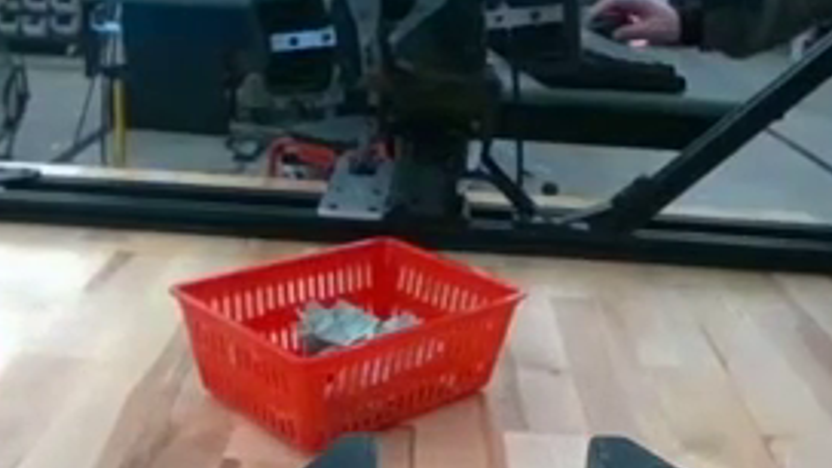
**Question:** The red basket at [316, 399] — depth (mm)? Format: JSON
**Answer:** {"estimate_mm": 425}

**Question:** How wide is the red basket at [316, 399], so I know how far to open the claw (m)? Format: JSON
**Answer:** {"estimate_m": 0.153}

